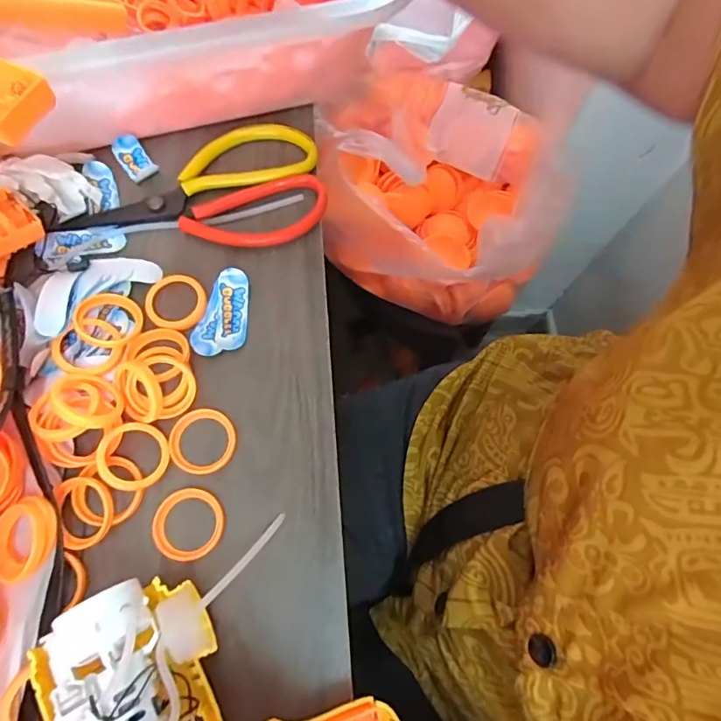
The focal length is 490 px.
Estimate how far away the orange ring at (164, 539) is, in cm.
25.2
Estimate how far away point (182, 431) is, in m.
0.264
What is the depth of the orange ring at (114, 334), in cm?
27.7
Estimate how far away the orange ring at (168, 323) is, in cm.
29.2
